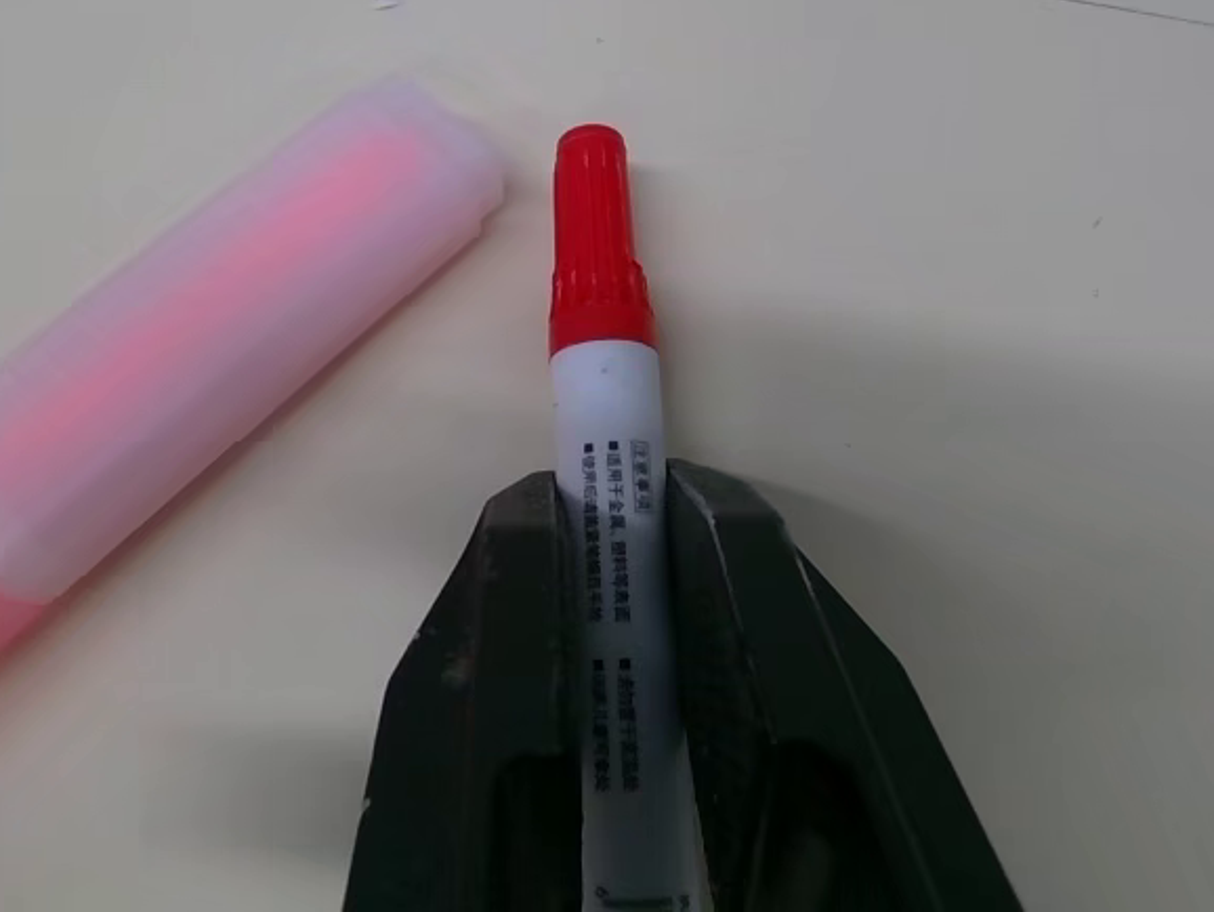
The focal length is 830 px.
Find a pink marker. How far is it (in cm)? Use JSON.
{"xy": [30, 475], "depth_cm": 9.4}
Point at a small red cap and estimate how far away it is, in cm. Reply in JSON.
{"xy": [599, 293], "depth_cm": 10.0}
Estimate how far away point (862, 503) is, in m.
0.106
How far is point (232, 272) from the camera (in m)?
0.103
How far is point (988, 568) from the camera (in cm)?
10.3
